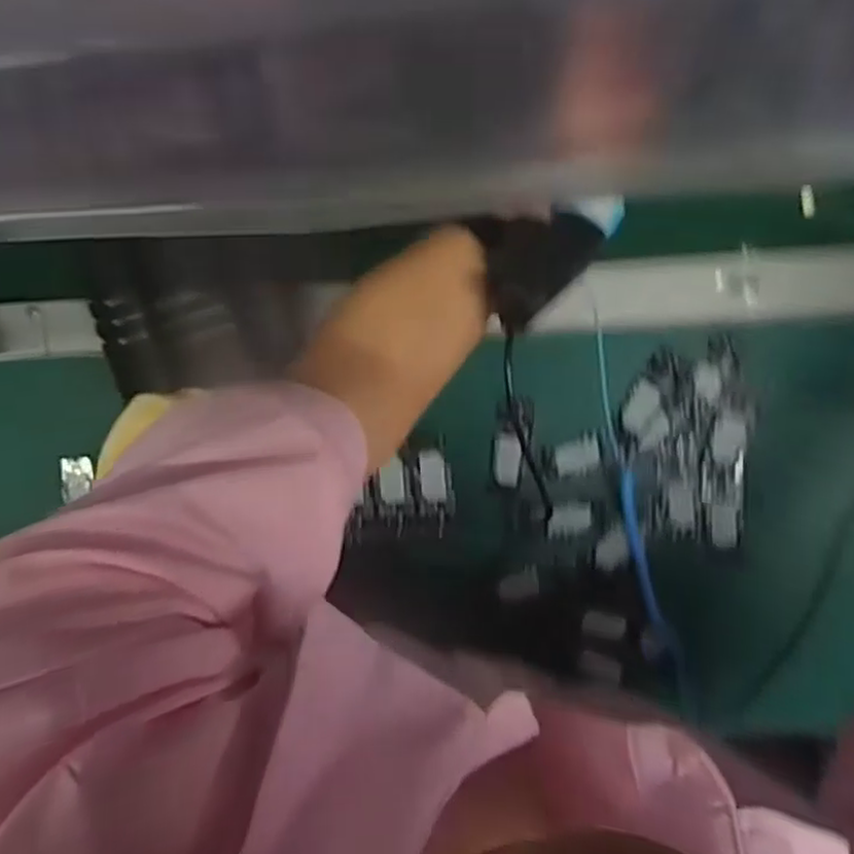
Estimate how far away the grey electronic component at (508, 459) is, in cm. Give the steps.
Edge pixels: (508, 432), (505, 488)
True size ≈ 4.2 cm
Apparent size = √((508 - 505)² + (488 - 432)²) = 56 px
Focal length ≈ 750 px
Depth = focal length × true size / apparent size = 750 × 4.2 / 56 = 56.2 cm
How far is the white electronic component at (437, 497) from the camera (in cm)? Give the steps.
Edge pixels: (427, 449), (442, 535)
True size ≈ 6.1 cm
Apparent size = √((442 - 427)² + (535 - 449)²) = 87 px
Depth = focal length × true size / apparent size = 750 × 6.1 / 87 = 52.6 cm
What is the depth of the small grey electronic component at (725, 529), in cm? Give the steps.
Edge pixels: (725, 504), (725, 549)
True size ≈ 3.2 cm
Apparent size = 549 - 504 = 45 px
Depth = focal length × true size / apparent size = 750 × 3.2 / 45 = 53.3 cm
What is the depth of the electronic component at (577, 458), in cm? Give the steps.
Edge pixels: (554, 455), (600, 455)
True size ≈ 3.4 cm
Apparent size = 600 - 554 = 46 px
Depth = focal length × true size / apparent size = 750 × 3.4 / 46 = 55.4 cm
